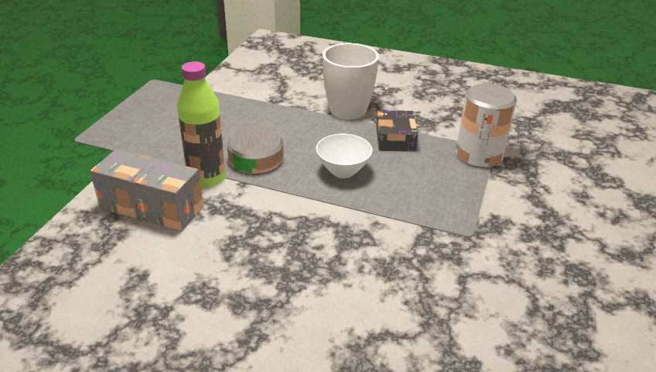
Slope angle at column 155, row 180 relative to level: 0°
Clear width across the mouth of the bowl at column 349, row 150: 3.1 inches
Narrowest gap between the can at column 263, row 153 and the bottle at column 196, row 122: 0.5 inches
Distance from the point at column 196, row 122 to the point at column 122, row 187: 5.1 inches
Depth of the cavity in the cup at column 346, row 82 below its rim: 3.9 inches
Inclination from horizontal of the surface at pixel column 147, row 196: 90°
